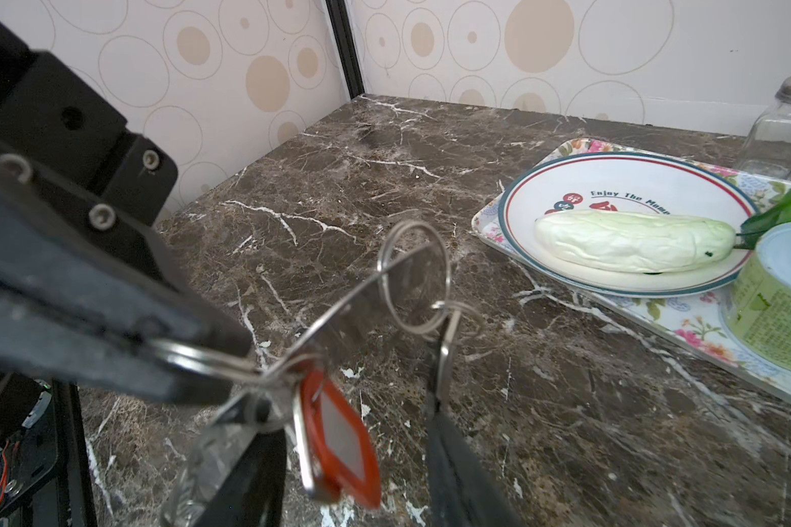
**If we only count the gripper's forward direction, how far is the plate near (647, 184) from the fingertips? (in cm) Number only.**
28.1

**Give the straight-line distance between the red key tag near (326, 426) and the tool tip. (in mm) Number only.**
28

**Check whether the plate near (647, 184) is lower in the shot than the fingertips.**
no

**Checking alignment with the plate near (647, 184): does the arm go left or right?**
right

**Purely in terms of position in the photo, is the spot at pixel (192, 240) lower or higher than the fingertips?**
higher

